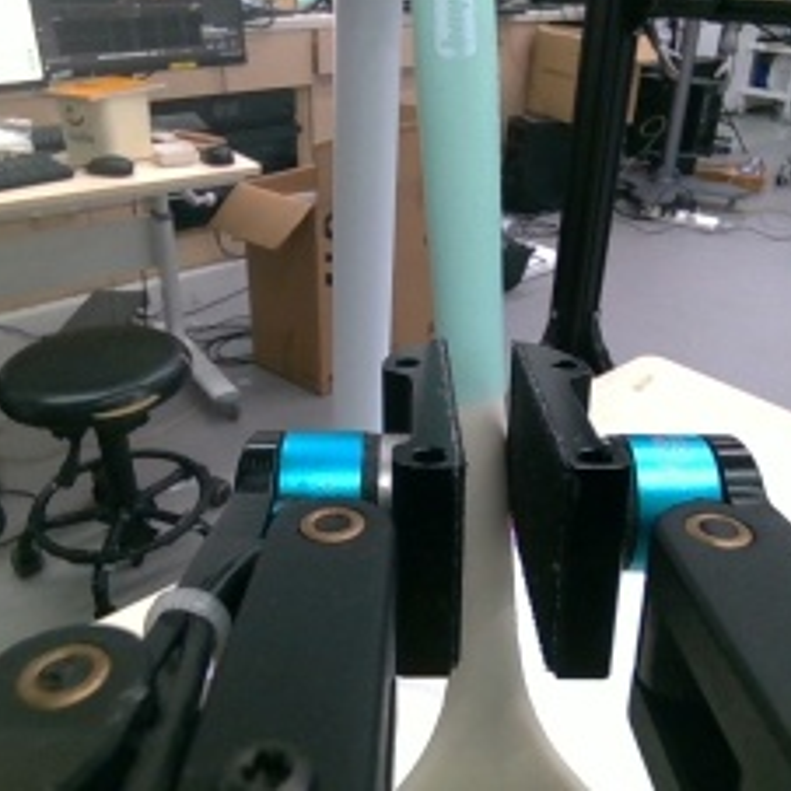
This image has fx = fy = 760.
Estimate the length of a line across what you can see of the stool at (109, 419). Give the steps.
Actual size ≈ 42.0 cm
Opposite edges: (100, 326), (123, 556)
Size in pixels = sqrt((123 - 100)^2 + (556 - 326)^2) = 231 px
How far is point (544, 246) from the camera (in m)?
3.142
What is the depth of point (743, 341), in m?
2.526
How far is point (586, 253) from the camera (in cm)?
163.3
